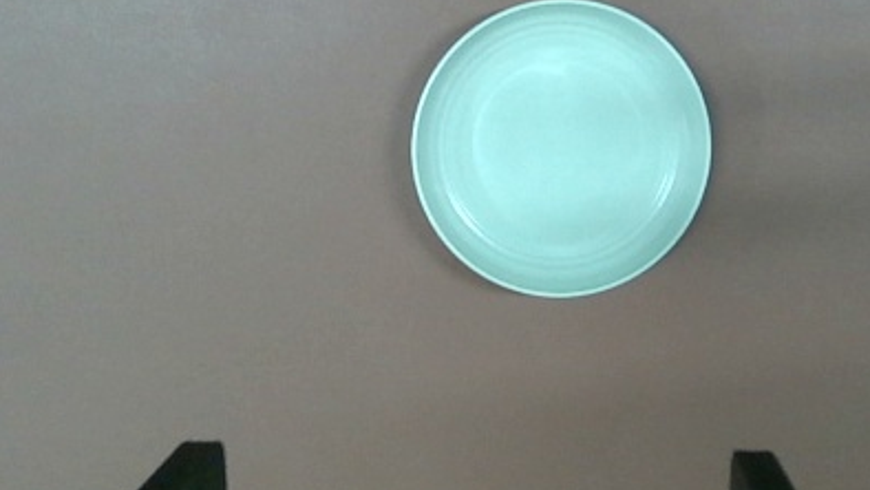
Along the viewing direction, how far away is the plate at pixel (561, 133)?
The depth of the plate at pixel (561, 133) is 21.0in.
Any idea how wide the plate at pixel (561, 133) is?
Edge to edge, the plate at pixel (561, 133) spans 7.2in.
